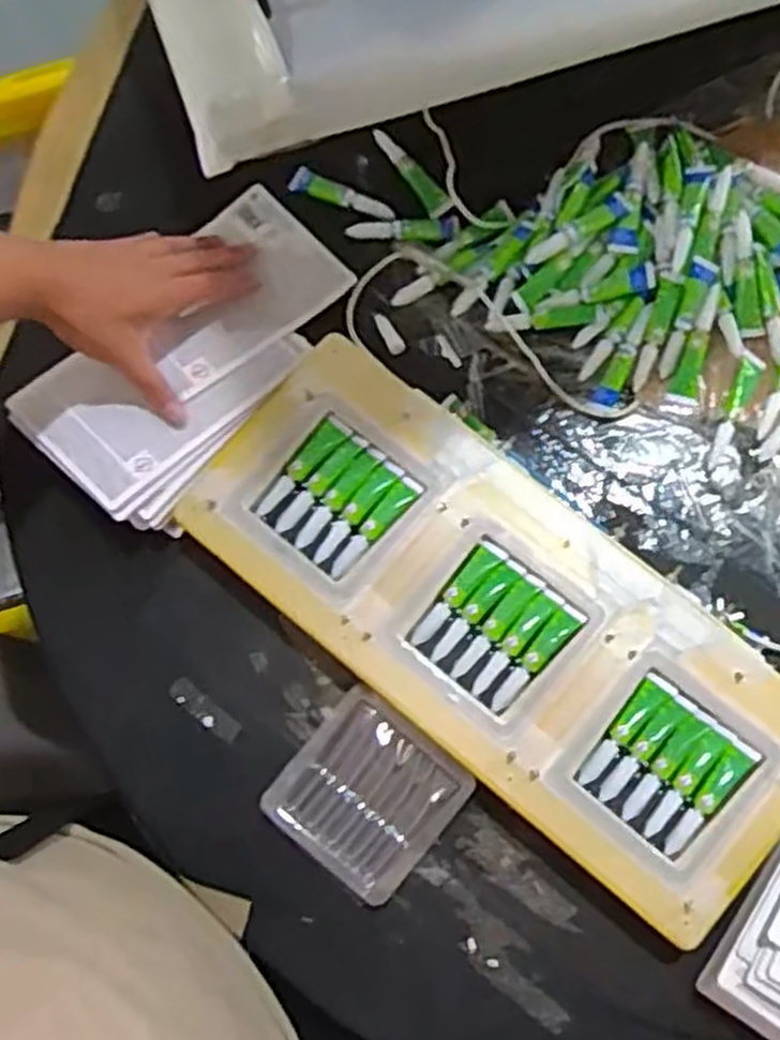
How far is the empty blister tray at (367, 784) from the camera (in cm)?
55.8
